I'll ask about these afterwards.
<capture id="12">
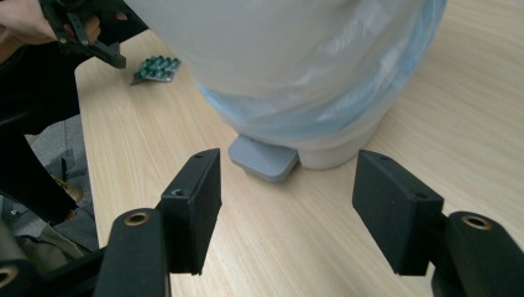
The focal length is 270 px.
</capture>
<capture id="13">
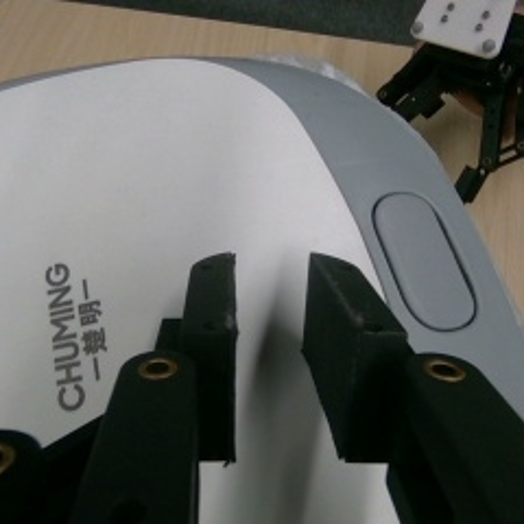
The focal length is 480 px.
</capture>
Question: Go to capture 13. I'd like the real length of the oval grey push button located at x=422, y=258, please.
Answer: About 4.1 cm, I think.

